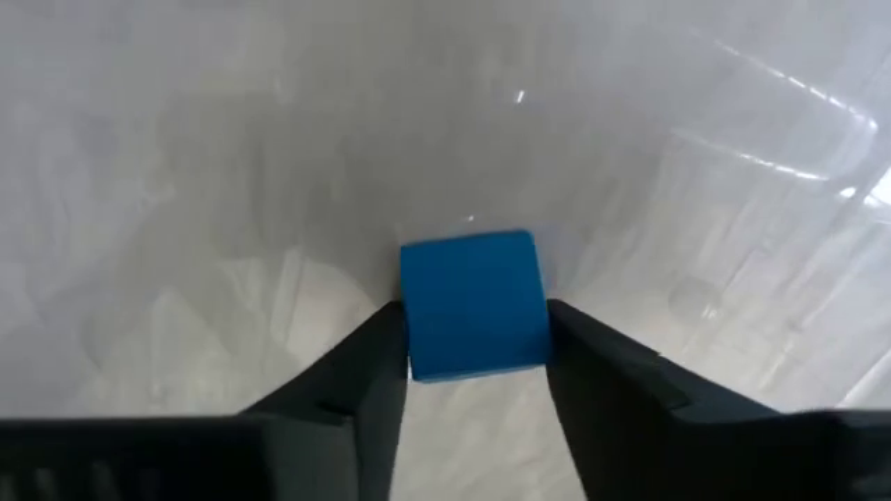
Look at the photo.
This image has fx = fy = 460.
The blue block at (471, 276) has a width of 2.9 cm.
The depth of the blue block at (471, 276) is 9.5 cm.
